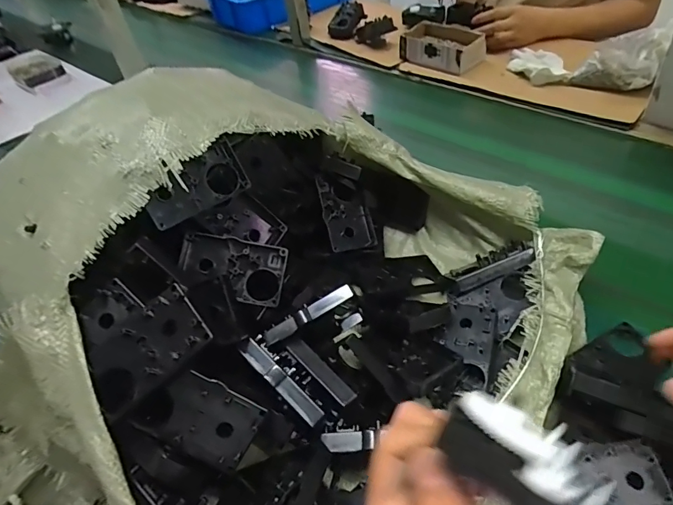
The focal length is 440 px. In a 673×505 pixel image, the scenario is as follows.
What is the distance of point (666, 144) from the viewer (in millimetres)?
720

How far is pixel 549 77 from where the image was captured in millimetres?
899

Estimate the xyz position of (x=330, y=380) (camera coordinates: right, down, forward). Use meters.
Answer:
(-0.005, 0.114, 0.394)

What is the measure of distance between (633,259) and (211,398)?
659 mm

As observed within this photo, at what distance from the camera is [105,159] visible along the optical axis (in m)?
0.45

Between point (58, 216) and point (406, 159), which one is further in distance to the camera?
point (406, 159)

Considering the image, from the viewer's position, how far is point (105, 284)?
0.40 meters

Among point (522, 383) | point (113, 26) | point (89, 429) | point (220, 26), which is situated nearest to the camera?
point (89, 429)

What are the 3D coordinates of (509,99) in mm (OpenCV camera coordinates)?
(389, -343, 960)

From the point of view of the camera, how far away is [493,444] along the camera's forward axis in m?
0.19

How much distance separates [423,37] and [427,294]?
78.2 cm

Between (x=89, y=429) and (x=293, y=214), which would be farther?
(x=293, y=214)

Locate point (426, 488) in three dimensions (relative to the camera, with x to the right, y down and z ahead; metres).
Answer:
(0.043, 0.113, 0.208)

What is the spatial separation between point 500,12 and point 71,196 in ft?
3.46

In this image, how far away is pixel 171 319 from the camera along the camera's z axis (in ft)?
1.18

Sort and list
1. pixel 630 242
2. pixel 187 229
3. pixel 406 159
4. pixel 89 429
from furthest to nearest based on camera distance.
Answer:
pixel 630 242 > pixel 406 159 > pixel 187 229 > pixel 89 429

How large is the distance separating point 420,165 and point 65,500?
81.2 cm

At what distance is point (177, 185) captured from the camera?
16.91 inches

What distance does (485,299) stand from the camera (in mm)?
480

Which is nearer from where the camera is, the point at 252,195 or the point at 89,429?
the point at 89,429

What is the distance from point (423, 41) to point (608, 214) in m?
0.61

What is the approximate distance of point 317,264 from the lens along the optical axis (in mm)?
561

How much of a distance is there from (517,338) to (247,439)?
0.894 feet
